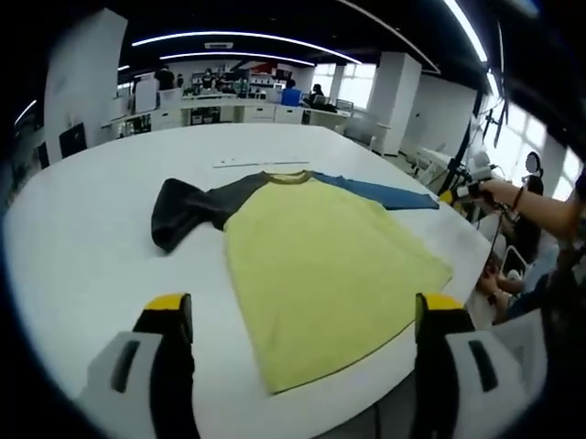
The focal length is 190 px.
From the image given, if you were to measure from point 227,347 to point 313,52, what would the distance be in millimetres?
6723

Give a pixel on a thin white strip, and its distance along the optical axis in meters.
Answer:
(261, 163), 0.538 meters

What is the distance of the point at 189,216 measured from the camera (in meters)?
0.291

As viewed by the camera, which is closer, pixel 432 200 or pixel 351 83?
pixel 432 200

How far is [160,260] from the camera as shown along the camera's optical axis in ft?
0.744

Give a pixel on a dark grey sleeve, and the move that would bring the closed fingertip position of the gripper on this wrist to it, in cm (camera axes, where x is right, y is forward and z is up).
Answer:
[183,206], offset (-20.7, 17.3, 6.7)

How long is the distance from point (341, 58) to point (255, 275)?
6.512m

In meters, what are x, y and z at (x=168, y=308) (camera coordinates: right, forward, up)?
(-0.067, 0.072, -0.047)

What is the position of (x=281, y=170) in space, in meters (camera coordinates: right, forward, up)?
(-0.056, 0.520, 0.124)

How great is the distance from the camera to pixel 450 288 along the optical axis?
0.871ft

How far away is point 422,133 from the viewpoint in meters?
3.852

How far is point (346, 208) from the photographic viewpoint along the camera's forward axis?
405 mm

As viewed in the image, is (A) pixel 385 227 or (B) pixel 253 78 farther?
(B) pixel 253 78

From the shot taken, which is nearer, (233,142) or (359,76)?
(233,142)

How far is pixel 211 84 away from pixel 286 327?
601.8cm

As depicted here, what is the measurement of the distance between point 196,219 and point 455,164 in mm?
1018

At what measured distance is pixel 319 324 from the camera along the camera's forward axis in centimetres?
20.2

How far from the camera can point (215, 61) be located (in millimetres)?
4037

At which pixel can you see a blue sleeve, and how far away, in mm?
(385,190), 525 mm

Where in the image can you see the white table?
(82, 247)

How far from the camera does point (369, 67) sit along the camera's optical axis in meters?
3.938
